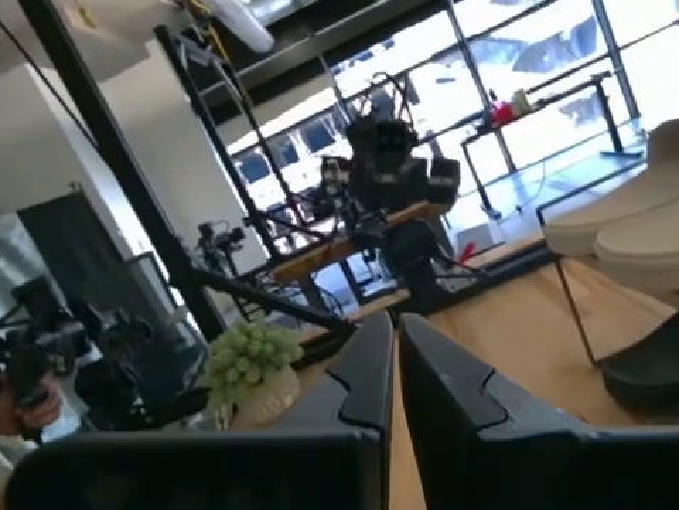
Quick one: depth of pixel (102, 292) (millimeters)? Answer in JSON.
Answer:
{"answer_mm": 2651}
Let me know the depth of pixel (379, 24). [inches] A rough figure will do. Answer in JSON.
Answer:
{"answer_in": 160}
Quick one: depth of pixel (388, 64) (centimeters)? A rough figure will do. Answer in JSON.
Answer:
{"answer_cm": 414}
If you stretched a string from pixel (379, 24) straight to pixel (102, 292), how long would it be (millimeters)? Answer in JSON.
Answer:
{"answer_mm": 3171}
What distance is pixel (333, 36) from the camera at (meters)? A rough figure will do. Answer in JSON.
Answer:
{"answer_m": 4.13}
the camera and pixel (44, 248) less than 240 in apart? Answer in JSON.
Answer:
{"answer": true}
